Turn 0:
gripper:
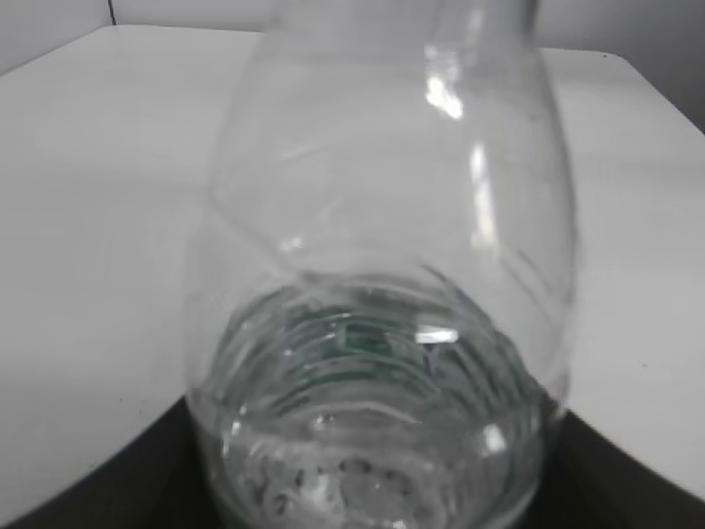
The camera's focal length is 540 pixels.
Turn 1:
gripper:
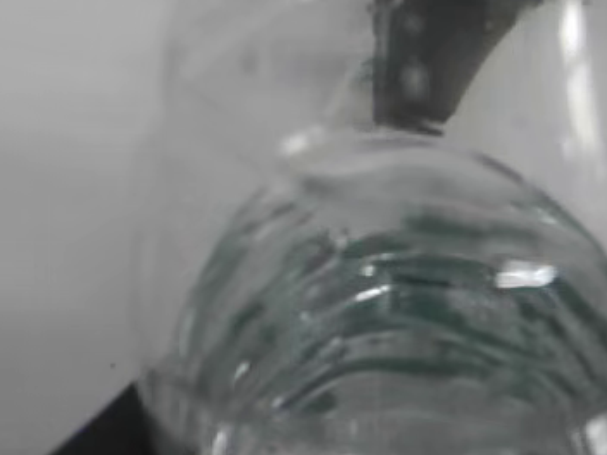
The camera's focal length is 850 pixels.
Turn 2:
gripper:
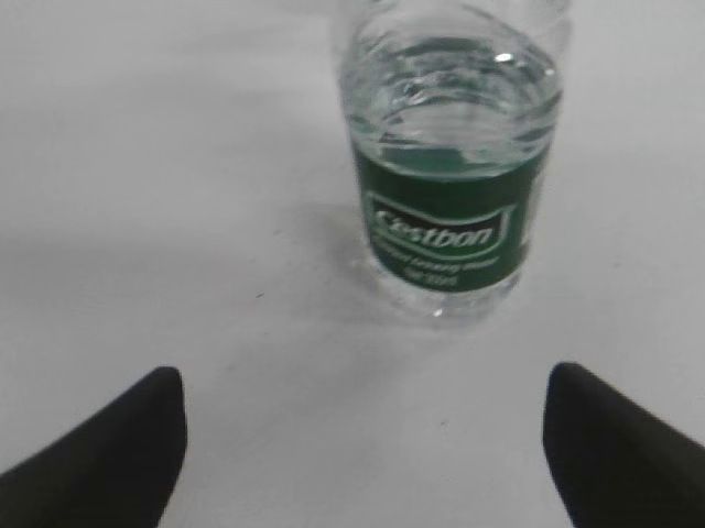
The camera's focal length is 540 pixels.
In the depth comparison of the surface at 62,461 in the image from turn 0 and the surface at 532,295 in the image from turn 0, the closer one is the surface at 62,461 in the image from turn 0.
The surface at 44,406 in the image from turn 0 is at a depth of 8.0 inches.
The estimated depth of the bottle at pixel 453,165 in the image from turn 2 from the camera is 6.6 inches.
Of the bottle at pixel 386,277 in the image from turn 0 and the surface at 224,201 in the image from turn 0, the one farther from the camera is the surface at 224,201 in the image from turn 0.
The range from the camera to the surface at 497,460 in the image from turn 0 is 4.4 inches.
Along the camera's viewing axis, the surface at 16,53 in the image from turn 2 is 14.7 inches out.
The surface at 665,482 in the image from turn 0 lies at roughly 3.0 inches from the camera.
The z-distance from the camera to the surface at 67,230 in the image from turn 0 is 11.7 inches.
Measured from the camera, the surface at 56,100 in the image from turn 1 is 12.4 inches away.
